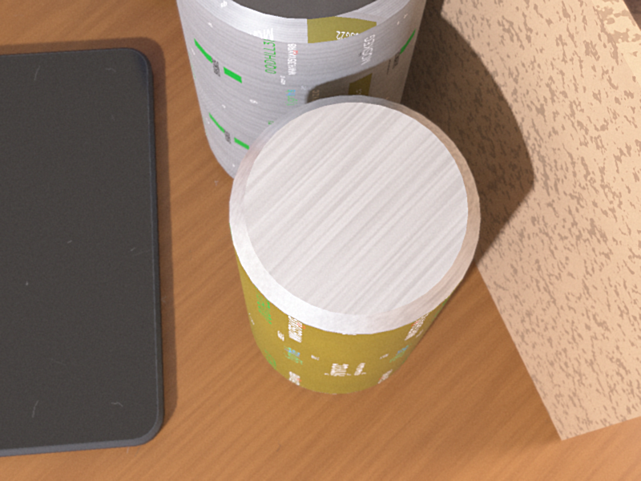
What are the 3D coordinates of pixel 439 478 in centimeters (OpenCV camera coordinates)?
(4.3, 8.7, 34.2)

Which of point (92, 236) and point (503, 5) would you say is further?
point (92, 236)

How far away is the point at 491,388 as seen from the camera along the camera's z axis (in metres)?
0.352

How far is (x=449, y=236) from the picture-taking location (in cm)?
24.1

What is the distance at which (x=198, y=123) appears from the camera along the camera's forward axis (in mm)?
380

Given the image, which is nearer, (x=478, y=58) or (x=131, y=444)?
(x=478, y=58)

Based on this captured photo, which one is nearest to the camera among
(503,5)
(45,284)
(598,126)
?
(598,126)

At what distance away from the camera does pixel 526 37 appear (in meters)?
0.245

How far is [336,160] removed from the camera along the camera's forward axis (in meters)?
0.246

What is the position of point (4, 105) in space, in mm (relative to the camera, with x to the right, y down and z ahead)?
(-125, -53, 371)

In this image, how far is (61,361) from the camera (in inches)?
13.46

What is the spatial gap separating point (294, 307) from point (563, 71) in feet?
0.292

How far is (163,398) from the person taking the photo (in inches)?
13.46

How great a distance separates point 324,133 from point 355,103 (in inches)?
0.47

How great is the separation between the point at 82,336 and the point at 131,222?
4.7 cm

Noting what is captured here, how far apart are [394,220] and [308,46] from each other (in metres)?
0.051

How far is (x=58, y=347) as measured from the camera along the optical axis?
34.3cm

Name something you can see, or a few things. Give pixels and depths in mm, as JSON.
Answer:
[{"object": "can", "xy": [350, 238], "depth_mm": 240}]
